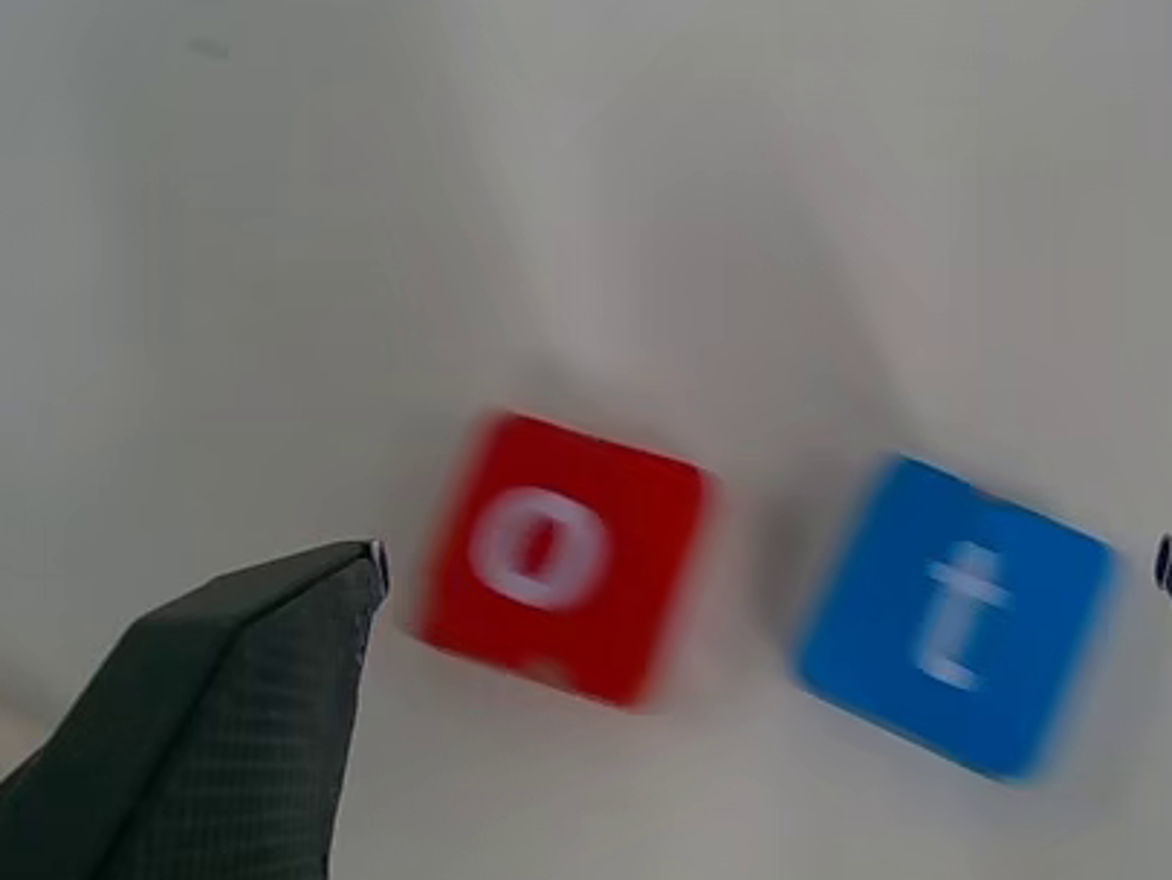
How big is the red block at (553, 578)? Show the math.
True size ≈ 3.1 cm
Edge pixels: (524, 672), (599, 438)
Size in pixels = √((599 - 524)² + (672 - 438)²) = 246 px
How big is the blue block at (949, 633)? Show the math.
True size ≈ 3.1 cm
Edge pixels: (904, 734), (1009, 502)
Size in pixels = √((1009 - 904)² + (734 - 502)²) = 255 px
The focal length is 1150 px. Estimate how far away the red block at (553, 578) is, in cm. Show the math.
Depth = focal length × true size / size in pixels = 1150 × 3.1 / 246 = 14.5 cm
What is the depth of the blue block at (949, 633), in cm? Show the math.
Depth = focal length × true size / size in pixels = 1150 × 3.1 / 255 = 14.0 cm
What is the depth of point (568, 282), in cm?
17.2
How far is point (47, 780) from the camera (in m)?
0.06
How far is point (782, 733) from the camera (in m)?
0.15
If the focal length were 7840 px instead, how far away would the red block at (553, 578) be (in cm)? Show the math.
Depth = focal length × true size / size in pixels = 7840 × 3.1 / 246 = 98.8 cm
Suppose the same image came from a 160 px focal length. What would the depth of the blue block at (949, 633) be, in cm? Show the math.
Depth = focal length × true size / size in pixels = 160 × 3.1 / 255 = 1.9 cm
